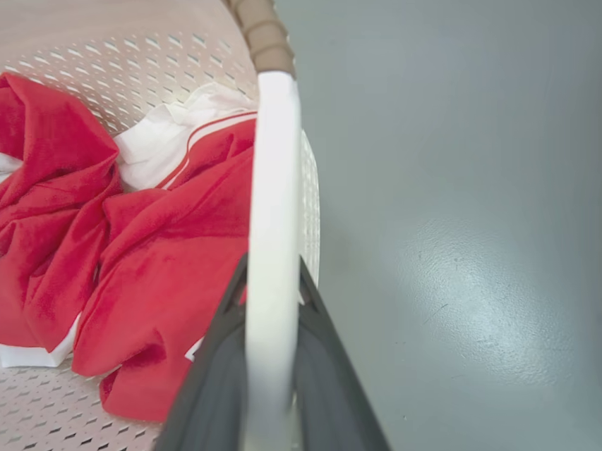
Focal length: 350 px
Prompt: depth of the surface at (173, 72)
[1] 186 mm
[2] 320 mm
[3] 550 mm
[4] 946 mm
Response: [1]

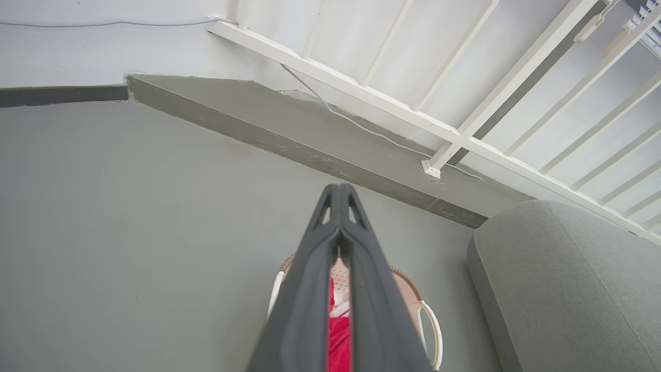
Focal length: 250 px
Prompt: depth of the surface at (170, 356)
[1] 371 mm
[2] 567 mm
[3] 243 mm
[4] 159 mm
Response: [1]

